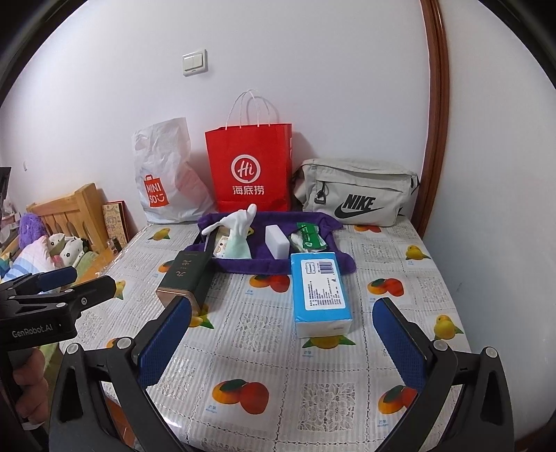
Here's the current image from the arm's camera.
* **width (the blue tissue pack) (m):** 0.088
* **the dark green box/the green packet closer to camera:** dark green box
* **the green packet @ x=309, y=236 to the blue tissue pack @ x=319, y=288 straight line (m):** 0.171
